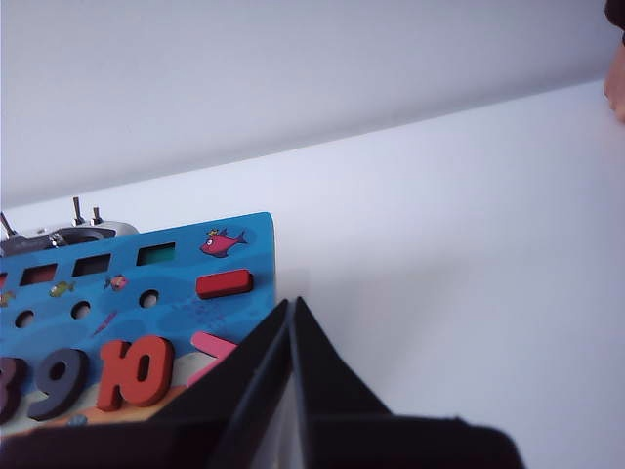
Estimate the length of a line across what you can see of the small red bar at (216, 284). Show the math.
Actual size: about 3.4 cm
Endpoints: (195, 288), (252, 279)
Apparent size = sqrt((252 - 195)^2 + (288 - 279)^2) = 58 px
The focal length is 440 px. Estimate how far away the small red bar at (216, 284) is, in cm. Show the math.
Depth = focal length * actual size / apparent size = 440 * 3.4 / 58 = 25.8 cm
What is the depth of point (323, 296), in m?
0.33
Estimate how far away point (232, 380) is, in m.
0.09
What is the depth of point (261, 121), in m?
0.55
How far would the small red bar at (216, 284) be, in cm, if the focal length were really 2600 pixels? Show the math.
Depth = focal length * actual size / apparent size = 2600 * 3.4 / 58 = 152.4 cm
